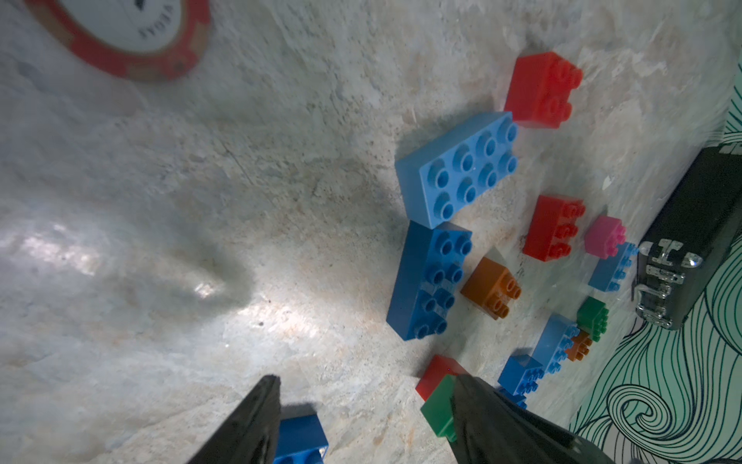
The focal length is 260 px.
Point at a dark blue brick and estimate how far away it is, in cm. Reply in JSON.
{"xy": [301, 437], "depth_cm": 14.3}
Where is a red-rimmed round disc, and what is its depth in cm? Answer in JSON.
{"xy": [119, 35], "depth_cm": 6.9}
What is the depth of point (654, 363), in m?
0.613
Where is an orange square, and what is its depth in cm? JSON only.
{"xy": [490, 287], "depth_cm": 18.6}
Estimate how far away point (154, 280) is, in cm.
9.3
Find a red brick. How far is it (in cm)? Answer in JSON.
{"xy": [436, 373], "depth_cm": 20.3}
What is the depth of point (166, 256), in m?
0.093
